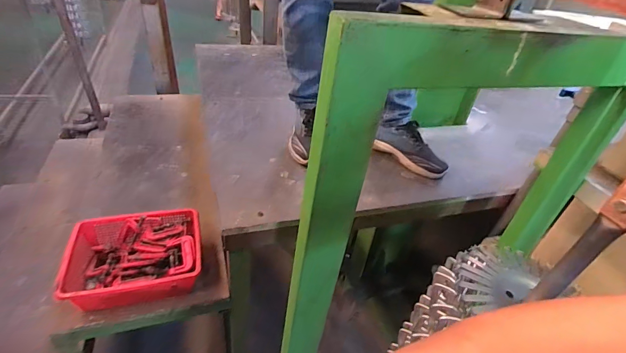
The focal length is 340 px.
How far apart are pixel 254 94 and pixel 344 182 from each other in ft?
2.973

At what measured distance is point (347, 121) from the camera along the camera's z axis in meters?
0.433

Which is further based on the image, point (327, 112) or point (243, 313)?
point (243, 313)

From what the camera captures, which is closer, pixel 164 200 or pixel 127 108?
pixel 164 200

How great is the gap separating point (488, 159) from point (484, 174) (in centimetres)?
9.5

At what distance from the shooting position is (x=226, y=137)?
39.59 inches

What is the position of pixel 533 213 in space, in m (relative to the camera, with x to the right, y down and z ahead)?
(0.480, 0.079, 0.751)

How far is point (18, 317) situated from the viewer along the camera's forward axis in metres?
1.000

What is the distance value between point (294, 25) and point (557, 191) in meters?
0.697

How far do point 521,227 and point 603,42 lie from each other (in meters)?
0.407

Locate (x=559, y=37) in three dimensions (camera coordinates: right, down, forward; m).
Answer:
(0.341, -0.193, 0.477)

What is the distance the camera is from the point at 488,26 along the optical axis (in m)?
0.429

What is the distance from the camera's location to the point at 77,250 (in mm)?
853

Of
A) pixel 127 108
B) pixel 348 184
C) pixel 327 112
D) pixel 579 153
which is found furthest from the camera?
pixel 127 108

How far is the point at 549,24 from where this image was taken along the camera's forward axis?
49.6cm

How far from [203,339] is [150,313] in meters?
0.725

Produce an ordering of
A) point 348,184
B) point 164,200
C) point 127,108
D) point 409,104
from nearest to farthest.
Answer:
1. point 348,184
2. point 409,104
3. point 164,200
4. point 127,108

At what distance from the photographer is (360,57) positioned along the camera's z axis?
1.274ft

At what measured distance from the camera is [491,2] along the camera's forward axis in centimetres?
48.7

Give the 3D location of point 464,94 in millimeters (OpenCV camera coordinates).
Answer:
(525, -282, 1192)

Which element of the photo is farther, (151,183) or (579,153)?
(151,183)

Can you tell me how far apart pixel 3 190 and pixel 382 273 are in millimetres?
1838

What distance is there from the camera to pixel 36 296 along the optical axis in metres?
1.065
